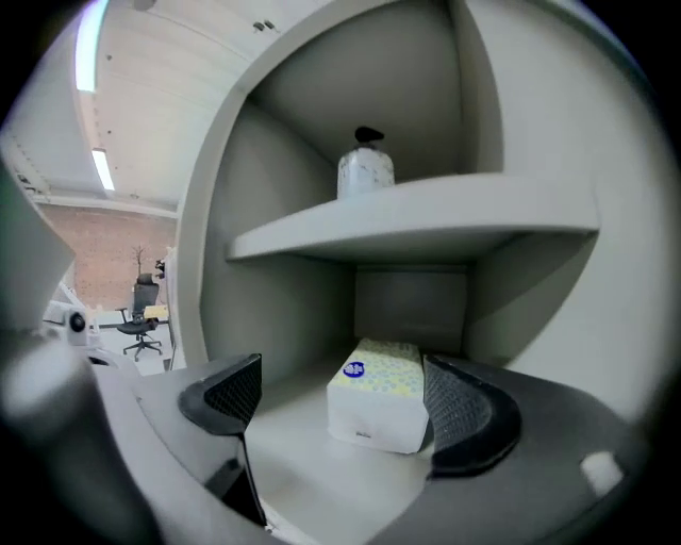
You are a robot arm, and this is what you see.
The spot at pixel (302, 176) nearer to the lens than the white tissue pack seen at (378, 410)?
Nope
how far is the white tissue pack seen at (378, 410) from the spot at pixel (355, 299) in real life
Approximately 370 millimeters
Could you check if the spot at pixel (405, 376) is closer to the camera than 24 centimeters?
Yep
